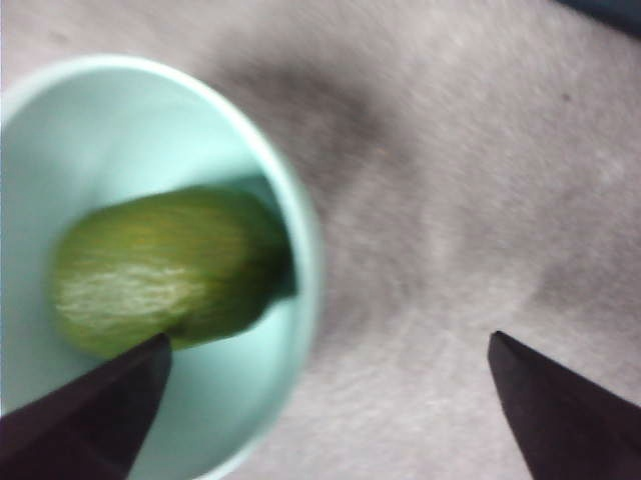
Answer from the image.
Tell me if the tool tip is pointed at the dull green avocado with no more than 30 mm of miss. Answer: no
